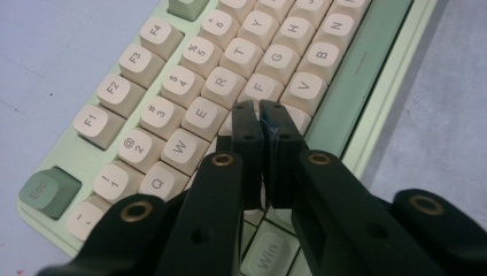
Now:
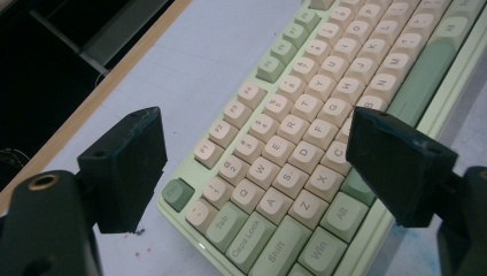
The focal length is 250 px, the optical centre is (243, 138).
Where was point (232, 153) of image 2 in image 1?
[137, 125]
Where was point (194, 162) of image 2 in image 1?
[78, 141]
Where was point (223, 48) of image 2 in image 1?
out of view
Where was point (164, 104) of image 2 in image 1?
[32, 51]
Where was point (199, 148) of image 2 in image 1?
[82, 120]
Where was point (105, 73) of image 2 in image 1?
out of view
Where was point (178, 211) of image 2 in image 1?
[56, 217]
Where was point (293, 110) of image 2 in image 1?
[223, 61]
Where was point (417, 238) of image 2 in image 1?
hidden
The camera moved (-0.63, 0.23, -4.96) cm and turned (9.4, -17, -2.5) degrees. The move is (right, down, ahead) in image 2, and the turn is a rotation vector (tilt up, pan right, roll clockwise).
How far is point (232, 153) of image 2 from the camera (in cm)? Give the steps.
In image 1: (137, 125)
Lens distortion: small
Corrected for the turn = (137, 125) rotated by (-9.4, 17, 2.5) degrees = (216, 163)
Parallax in x = 216 - 232 = -16 px
Pixels from centre = 216 - 243 = -27 px
Depth = (focal length * move right - pixels from centre * move ahead) / parallax = (250 * (-0.63) - (-27) * (-4.96)) / (-16) = (-157.5 - 133.92) / (-16) = -291.42 / (-16) = 18.2 cm
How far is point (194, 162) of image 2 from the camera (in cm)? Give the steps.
In image 1: (78, 141)
Lens distortion: small
Corrected for the turn = (78, 141) rotated by (-9.4, 17, 2.5) degrees = (167, 175)
Parallax in x = 167 - 194 = -27 px
Pixels from centre = 167 - 243 = -76 px
Depth = (focal length * move right - pixels from centre * move ahead) / parallax = (250 * (-0.63) - (-76) * (-4.96)) / (-27) = (-157.5 - 376.96) / (-27) = -534.46 / (-27) = 19.8 cm
